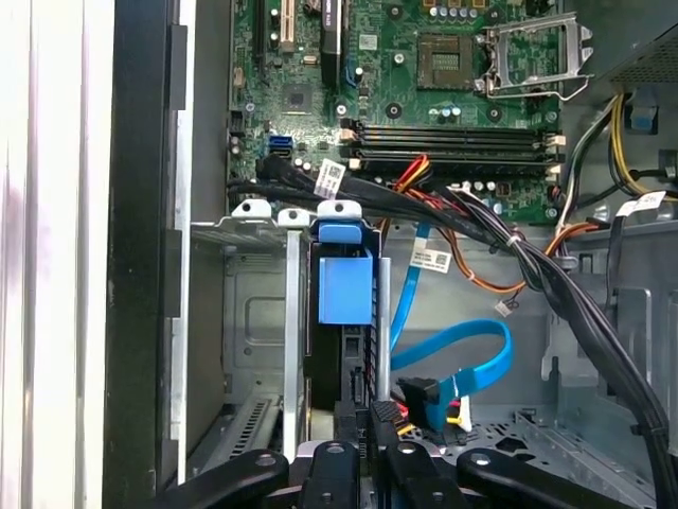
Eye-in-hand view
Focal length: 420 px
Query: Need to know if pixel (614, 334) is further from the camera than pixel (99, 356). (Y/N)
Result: N
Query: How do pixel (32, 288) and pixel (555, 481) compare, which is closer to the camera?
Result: pixel (555, 481)
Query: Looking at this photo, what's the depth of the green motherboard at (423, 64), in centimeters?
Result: 31.1 cm
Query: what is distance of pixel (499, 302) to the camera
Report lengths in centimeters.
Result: 32.2 cm
